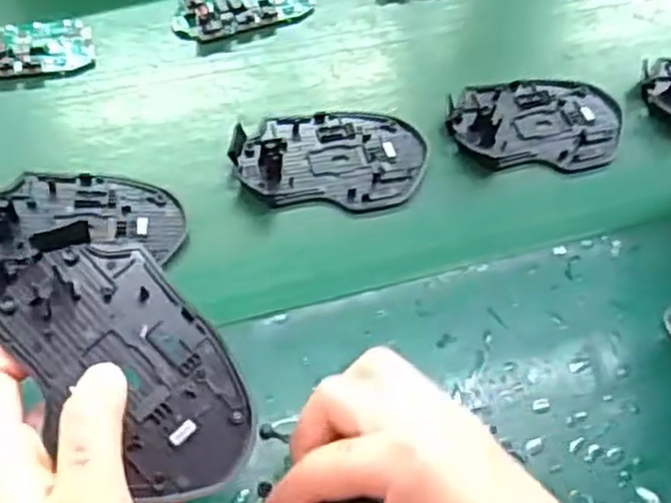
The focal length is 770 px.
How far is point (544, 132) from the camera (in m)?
0.470
